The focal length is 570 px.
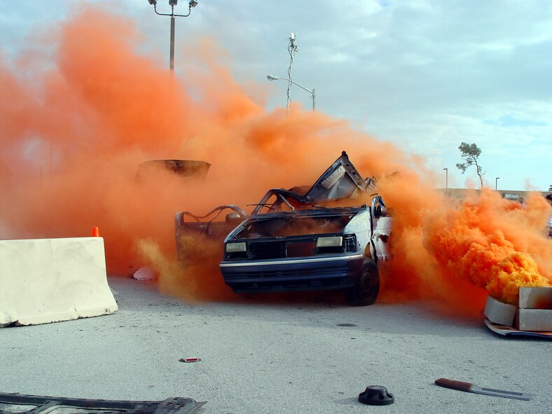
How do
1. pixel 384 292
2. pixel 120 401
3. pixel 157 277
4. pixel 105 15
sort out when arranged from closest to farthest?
pixel 120 401, pixel 384 292, pixel 157 277, pixel 105 15

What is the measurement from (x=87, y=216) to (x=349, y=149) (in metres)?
7.62

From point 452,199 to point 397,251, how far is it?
121cm

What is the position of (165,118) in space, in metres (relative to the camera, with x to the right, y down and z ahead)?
(-3.51, -2.83, 18.05)

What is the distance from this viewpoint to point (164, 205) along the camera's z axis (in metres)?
14.0

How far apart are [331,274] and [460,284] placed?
1.84 m

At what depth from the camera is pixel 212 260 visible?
9.51 metres

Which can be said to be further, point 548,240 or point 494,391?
point 548,240

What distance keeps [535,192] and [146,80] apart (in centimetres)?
1345

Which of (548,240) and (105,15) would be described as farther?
(105,15)

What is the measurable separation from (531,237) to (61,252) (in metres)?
6.24

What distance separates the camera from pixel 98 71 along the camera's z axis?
59.3ft

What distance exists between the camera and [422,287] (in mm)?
8859

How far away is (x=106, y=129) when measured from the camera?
701 inches

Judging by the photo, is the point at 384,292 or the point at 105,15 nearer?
the point at 384,292

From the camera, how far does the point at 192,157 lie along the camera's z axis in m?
16.4

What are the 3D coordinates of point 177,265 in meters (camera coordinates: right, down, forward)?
(-1.73, 1.04, 9.99)

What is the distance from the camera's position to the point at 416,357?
533 centimetres

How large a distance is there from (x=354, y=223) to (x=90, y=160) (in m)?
11.4

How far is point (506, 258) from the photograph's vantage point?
679 cm

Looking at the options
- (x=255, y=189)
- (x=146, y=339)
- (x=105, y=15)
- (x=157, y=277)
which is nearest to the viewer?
(x=146, y=339)

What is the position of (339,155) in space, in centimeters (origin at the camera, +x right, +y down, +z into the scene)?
(154, -126, 1378)

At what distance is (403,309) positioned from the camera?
26.0 ft
